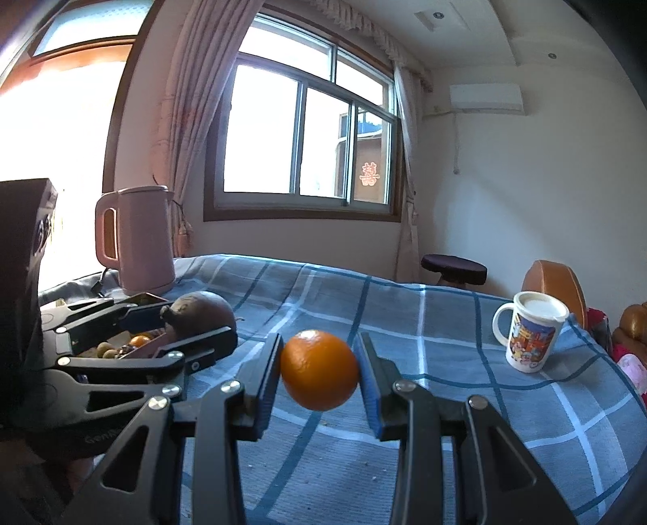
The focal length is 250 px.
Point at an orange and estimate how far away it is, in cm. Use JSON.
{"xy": [320, 369], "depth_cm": 9.4}
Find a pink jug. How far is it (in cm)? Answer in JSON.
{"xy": [138, 228], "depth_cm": 40.2}
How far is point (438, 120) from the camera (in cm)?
204.2
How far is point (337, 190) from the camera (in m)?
1.904
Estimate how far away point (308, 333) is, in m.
0.111
